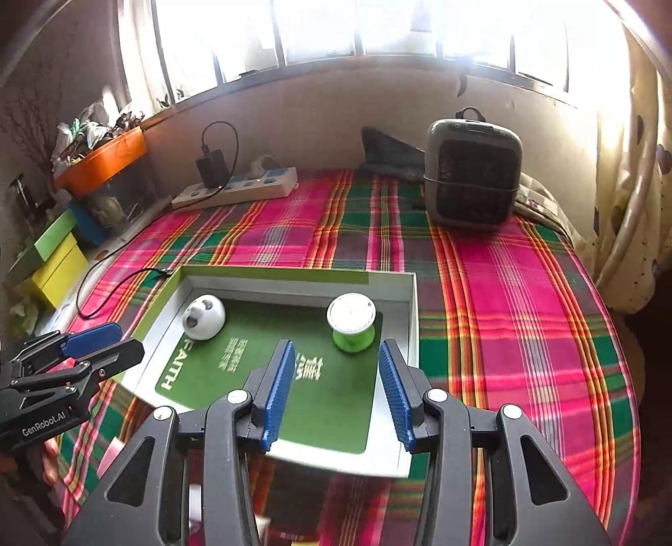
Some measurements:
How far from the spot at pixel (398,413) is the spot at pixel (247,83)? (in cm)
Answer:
53.7
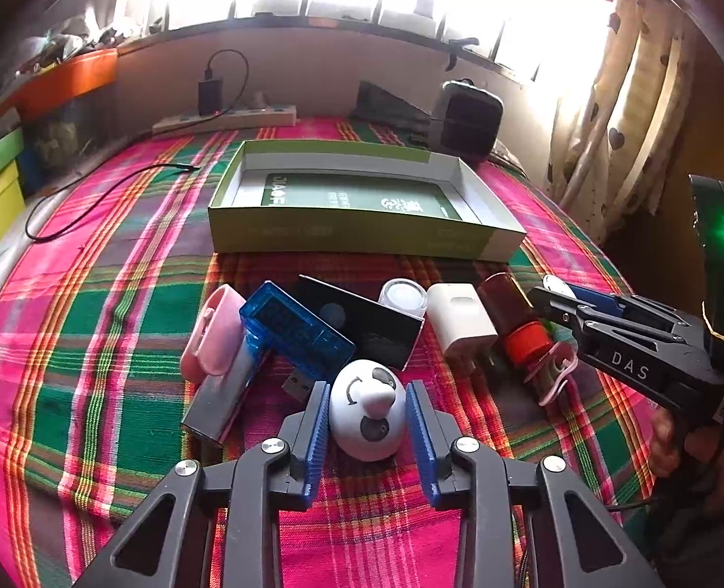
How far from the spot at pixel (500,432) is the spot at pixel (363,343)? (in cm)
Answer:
8.7
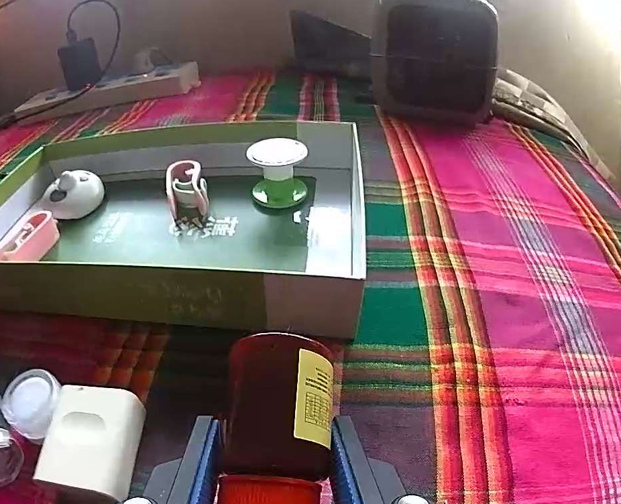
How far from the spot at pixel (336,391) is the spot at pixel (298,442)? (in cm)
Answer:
6.0
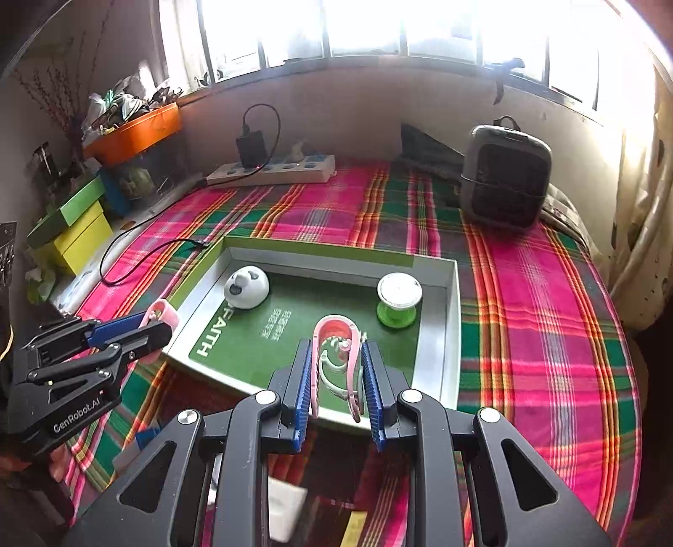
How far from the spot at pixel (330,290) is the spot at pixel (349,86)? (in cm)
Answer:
38.9
